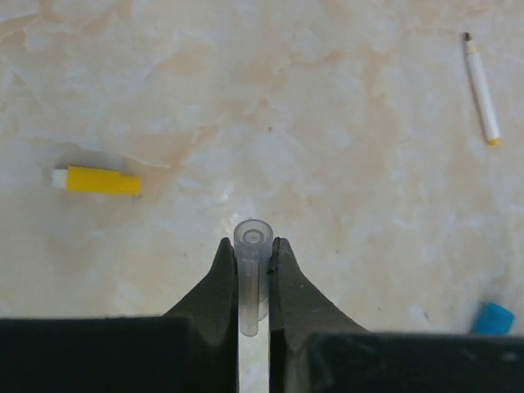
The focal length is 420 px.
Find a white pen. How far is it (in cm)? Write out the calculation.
Pixel: (474, 59)
Edge pixels: (467, 33), (495, 145)
Apparent size = √((495 − 467)² + (145 − 33)²) = 115 px
Actual size ≈ 8.8 cm
Depth = focal length × actual size ÷ apparent size = 420 × 8.8 ÷ 115 = 32.1 cm
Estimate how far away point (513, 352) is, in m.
0.033
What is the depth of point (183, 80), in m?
0.229
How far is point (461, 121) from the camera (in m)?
0.316
